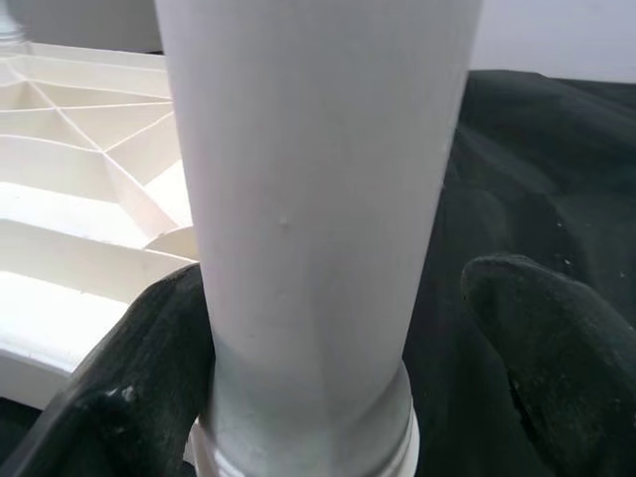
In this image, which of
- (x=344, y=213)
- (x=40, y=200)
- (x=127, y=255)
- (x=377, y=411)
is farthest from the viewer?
(x=40, y=200)

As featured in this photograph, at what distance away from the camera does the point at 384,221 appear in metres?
0.056

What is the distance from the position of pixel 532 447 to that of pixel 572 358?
0.049 m

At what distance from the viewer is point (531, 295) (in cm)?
7.3

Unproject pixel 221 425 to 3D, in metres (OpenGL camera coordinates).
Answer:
(-0.018, -0.036, -0.075)

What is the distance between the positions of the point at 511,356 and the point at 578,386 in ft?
0.051

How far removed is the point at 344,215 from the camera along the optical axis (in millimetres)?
54

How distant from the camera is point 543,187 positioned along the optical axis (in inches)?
9.61

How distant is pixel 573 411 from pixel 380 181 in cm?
4.7

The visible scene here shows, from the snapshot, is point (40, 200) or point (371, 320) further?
point (40, 200)

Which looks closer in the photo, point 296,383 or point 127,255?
point 296,383

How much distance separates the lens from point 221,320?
0.067 meters

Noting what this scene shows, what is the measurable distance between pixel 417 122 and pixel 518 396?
55 mm

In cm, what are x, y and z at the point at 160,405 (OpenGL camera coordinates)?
(-2.4, -2.6, -6.0)

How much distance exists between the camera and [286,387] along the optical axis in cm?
6.7

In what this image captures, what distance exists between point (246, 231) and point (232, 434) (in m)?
0.042

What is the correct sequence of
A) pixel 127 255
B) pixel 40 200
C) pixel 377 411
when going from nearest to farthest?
pixel 377 411
pixel 127 255
pixel 40 200

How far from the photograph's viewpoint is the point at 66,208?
20.3 cm

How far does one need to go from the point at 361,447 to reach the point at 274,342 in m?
0.030

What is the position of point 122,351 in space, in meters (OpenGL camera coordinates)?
(-0.029, -0.018, -0.060)

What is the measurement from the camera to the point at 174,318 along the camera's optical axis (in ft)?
0.217

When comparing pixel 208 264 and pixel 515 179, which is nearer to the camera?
pixel 208 264

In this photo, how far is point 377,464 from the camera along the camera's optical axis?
0.077 metres
